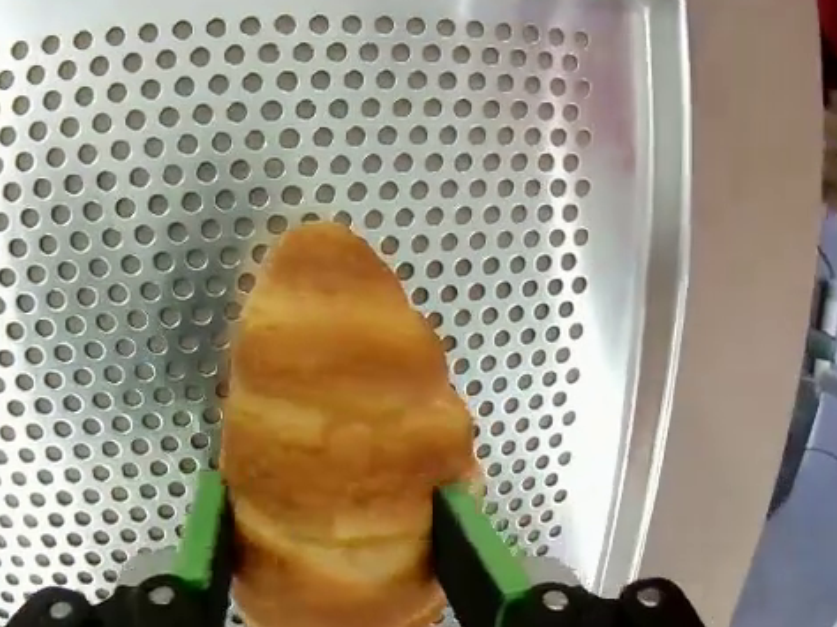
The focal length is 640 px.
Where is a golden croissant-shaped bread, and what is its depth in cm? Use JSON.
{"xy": [346, 421], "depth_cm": 12.4}
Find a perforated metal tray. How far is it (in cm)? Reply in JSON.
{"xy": [48, 140], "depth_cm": 13.9}
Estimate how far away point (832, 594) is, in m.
1.640
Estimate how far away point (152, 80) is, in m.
0.140
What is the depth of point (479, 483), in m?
0.148
